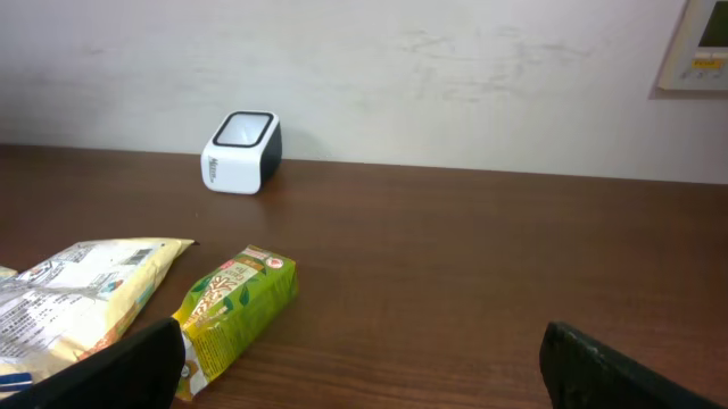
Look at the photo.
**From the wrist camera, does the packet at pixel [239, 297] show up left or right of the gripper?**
left

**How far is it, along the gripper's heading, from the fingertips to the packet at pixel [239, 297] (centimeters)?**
around 15.5 cm

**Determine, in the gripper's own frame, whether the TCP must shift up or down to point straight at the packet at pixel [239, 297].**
down

